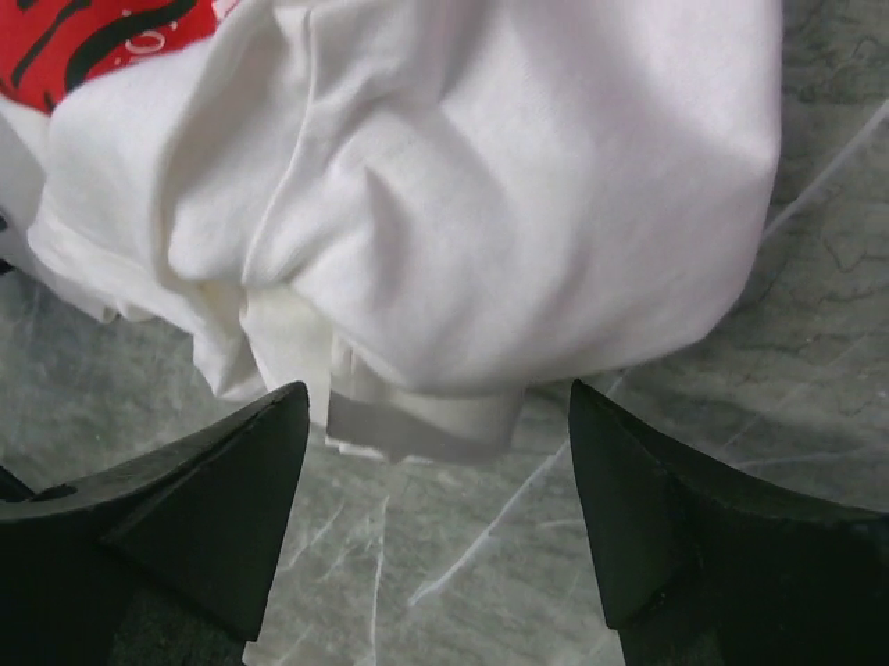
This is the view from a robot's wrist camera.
**Question:** How much approach distance remains between the fingertips and the red printed graphic?
a: 9.1 centimeters
b: 5.8 centimeters
**Answer:** b

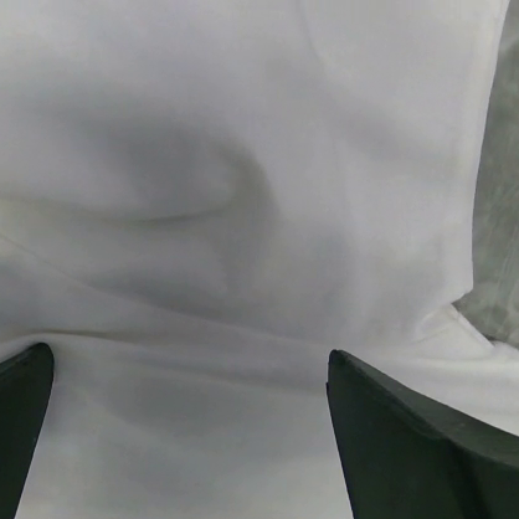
**Question:** How much approach distance remains between the fingertips and the white cloth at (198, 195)?
a: 9.9 centimeters
b: 6.3 centimeters
c: 4.0 centimeters
**Answer:** c

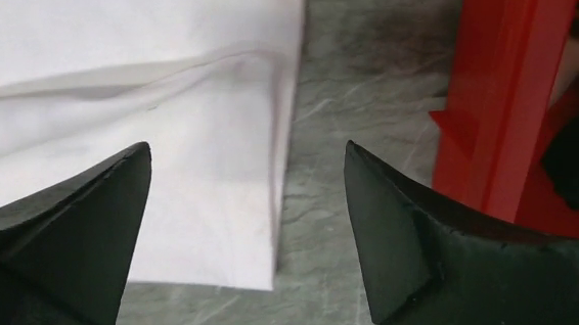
**Question:** How much approach distance remains between the fingertips and the white cloth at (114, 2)?
a: 1.6 centimeters
b: 7.2 centimeters
c: 3.5 centimeters
d: 0.8 centimeters
**Answer:** b

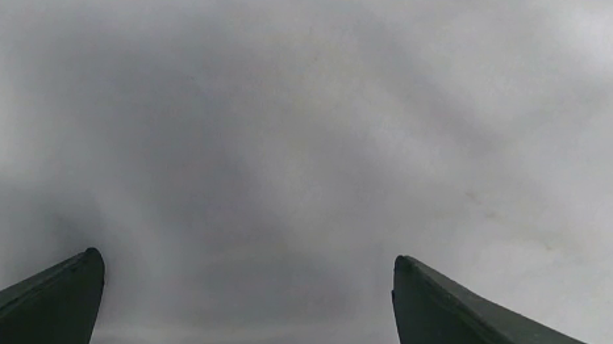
**Question:** How much approach distance remains between the fingertips and the white cloth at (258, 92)?
a: 7.7 centimeters
b: 3.7 centimeters
**Answer:** b

